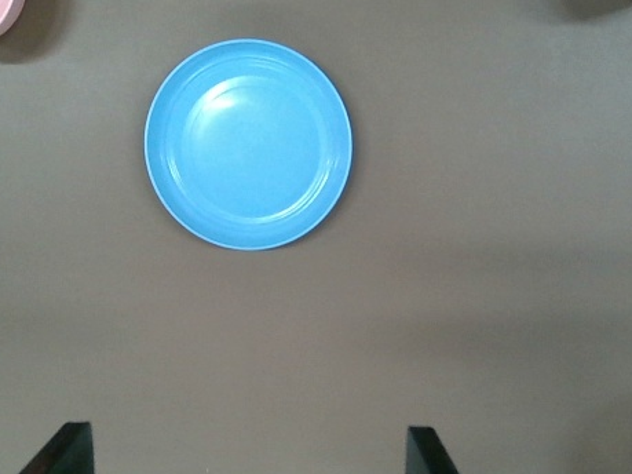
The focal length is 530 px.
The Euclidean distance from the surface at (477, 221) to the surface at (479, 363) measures 15.5 centimeters.
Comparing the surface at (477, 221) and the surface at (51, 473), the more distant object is the surface at (477, 221).
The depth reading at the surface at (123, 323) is 56.5 centimeters.
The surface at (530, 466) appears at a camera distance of 60.2 centimeters.
